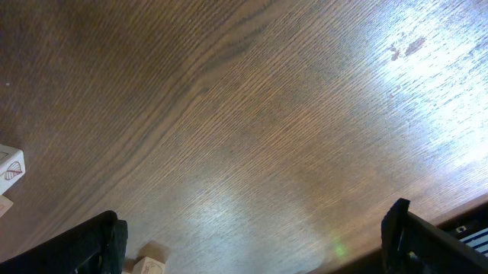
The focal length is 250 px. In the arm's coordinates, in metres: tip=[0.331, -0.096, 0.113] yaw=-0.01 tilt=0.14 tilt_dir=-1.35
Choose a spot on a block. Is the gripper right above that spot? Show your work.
Block: at (12, 166)
Spot straight below the gripper: (238, 97)
Gap right in the picture ≈ -0.197 m
Gap up in the picture ≈ -0.058 m
Picture right, in the arm's axes = (cos(yaw), sin(yaw)) = (cos(-0.01), sin(-0.01)) = (1.000, -0.010)
Picture up, in the arm's axes = (-sin(yaw), cos(yaw)) = (0.010, 1.000)
Move = gap right × picture right + gap up × picture up = -0.197 × (1.000, -0.010) + (-0.058) × (0.010, 1.000) = (-0.198, -0.056) m
Goal = tip + move = (0.331, -0.096) + (-0.198, -0.056) = (0.133, -0.152) m
Length of the move = √((-0.198)² + (-0.056)²) = 0.206 m
Lined up (within 0.02 m)? 0.206 ≥ 0.02, so no
